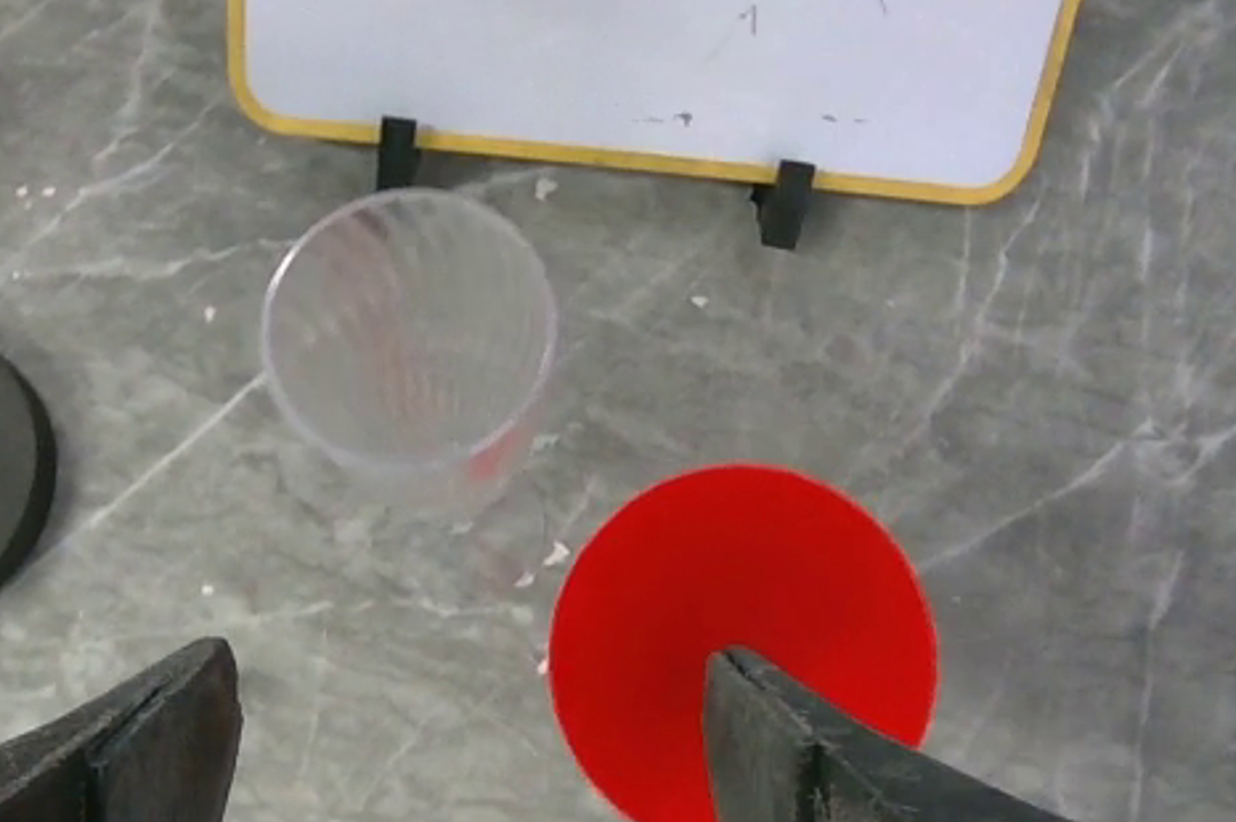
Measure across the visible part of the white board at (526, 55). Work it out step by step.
Real size ≈ 29.8 cm
Edges: (232, 55), (1059, 55)
Apparent size = 1059 − 232 = 827 px
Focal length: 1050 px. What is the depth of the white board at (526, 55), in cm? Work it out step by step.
Distance from the camera = focal length × real size ÷ apparent size = 1050 × 29.8 ÷ 827 = 37.8 cm
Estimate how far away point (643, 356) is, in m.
0.404
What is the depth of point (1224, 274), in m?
0.411
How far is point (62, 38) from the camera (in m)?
0.425
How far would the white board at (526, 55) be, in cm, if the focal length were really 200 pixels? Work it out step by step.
Distance from the camera = focal length × real size ÷ apparent size = 200 × 29.8 ÷ 827 = 7.2 cm
